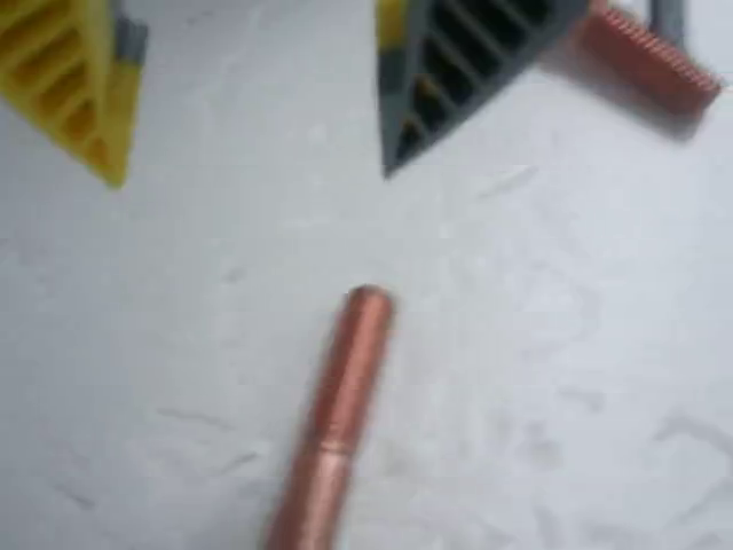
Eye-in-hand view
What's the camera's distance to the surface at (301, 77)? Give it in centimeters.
16.4 cm

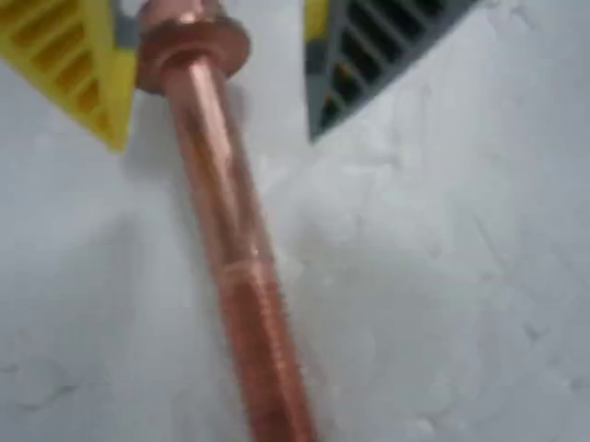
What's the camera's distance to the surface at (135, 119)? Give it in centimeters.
13.2 cm

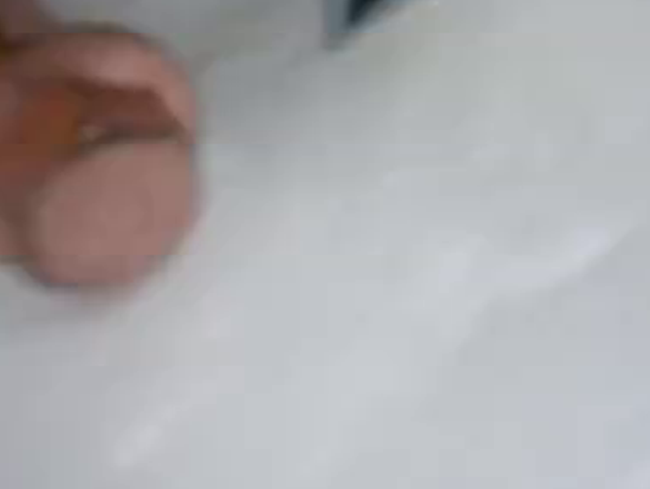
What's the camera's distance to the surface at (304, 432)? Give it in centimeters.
16.1 cm

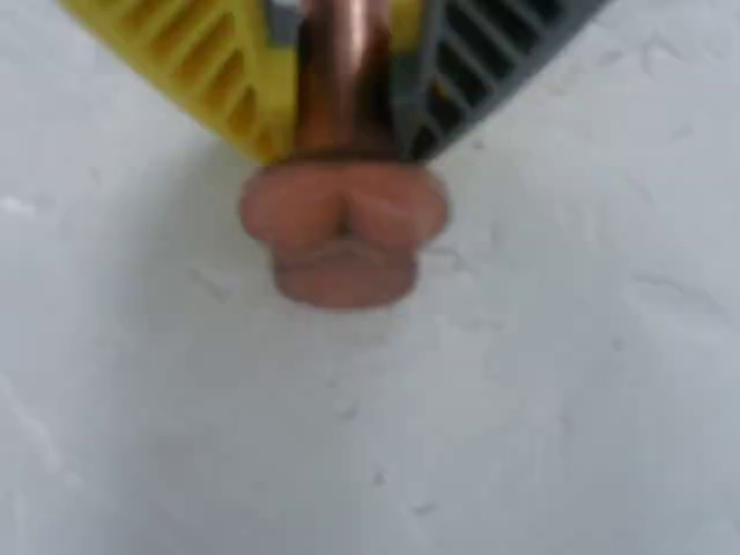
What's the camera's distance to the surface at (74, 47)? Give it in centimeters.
11.0 cm

